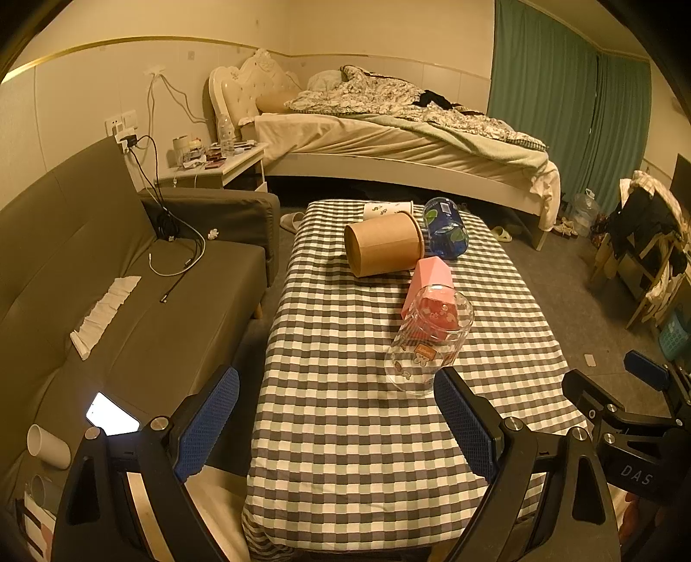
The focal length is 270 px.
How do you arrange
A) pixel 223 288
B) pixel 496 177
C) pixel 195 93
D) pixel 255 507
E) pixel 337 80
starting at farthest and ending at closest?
pixel 337 80
pixel 496 177
pixel 195 93
pixel 223 288
pixel 255 507

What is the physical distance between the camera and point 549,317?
100.5cm

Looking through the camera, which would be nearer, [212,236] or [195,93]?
[212,236]

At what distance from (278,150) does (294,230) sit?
0.478 metres

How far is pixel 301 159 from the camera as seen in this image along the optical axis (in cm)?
132.8

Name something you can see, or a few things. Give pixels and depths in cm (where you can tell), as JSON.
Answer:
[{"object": "lit phone", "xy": [112, 415]}, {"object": "brown paper cup", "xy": [382, 242], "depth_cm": 32.7}, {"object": "white paper cup", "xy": [389, 209]}, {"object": "blue patterned cup", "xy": [445, 227], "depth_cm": 38.0}, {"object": "pink cup", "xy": [426, 283], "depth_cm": 28.6}, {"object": "bed", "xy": [389, 134], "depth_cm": 118.9}]

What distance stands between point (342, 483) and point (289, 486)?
46 millimetres

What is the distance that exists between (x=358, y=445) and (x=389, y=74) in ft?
9.806

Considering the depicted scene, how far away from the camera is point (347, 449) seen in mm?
210

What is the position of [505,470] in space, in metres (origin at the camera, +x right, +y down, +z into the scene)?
(0.045, 0.046, 0.048)

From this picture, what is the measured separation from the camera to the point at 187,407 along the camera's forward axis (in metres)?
0.075

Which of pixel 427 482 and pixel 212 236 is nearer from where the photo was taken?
pixel 427 482

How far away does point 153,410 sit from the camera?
1.315 feet

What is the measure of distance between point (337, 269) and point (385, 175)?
3.814ft

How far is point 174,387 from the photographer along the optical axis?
17.64 inches

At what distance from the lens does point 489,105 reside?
6.443 feet

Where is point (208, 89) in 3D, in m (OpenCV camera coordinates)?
(-0.685, -1.117, 0.988)

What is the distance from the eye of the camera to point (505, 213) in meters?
1.630
